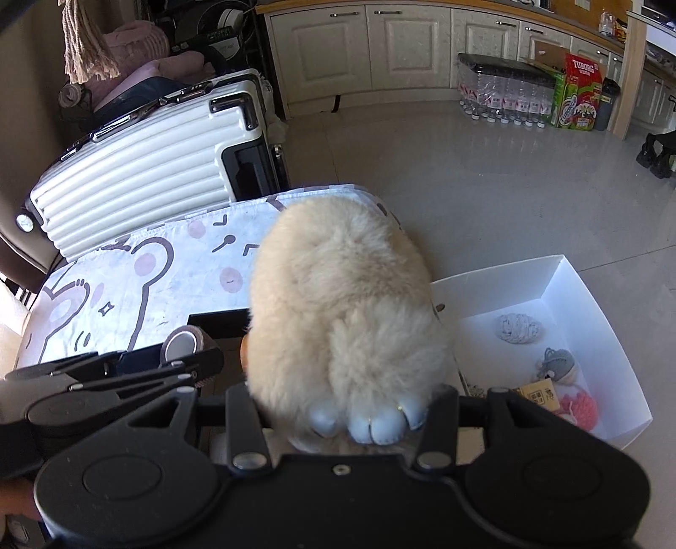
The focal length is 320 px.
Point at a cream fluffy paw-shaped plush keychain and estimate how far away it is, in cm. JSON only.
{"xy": [348, 362], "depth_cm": 8.4}
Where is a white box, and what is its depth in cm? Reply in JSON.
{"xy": [545, 288], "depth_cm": 47.6}
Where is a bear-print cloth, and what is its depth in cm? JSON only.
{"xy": [125, 294], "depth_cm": 38.5}
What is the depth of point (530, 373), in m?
0.417
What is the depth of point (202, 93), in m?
0.383
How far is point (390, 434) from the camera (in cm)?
8.0
